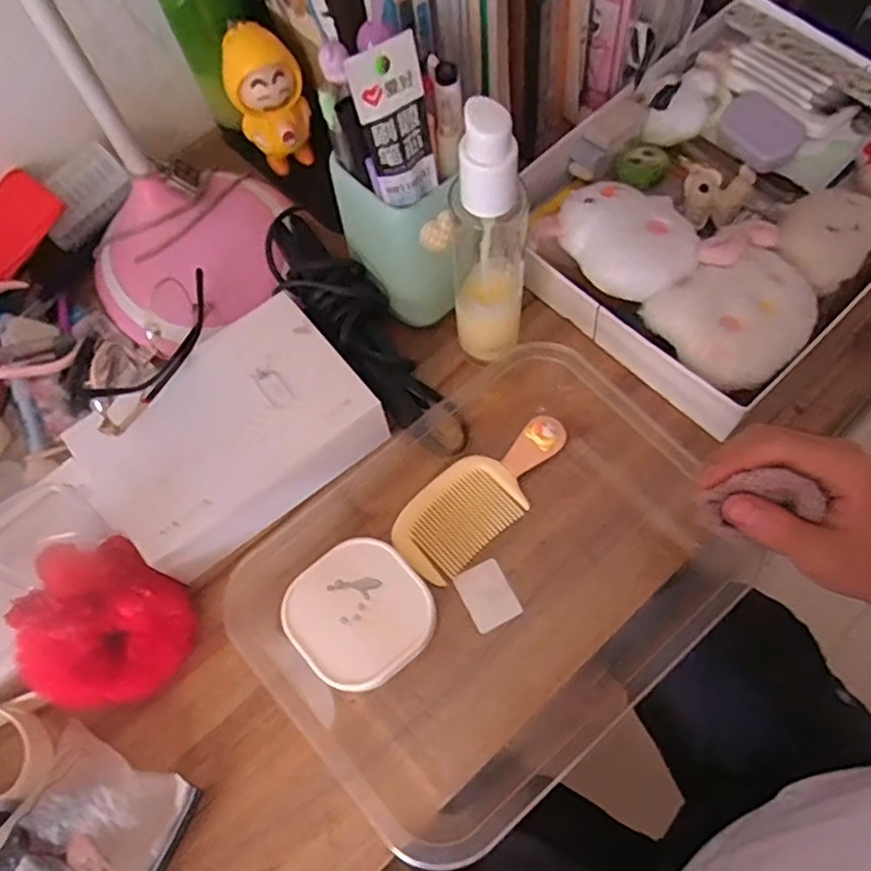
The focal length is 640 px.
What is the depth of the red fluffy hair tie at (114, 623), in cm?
35.5
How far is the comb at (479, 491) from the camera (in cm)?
41.1
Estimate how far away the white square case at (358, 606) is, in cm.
38.3
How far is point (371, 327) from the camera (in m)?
0.403
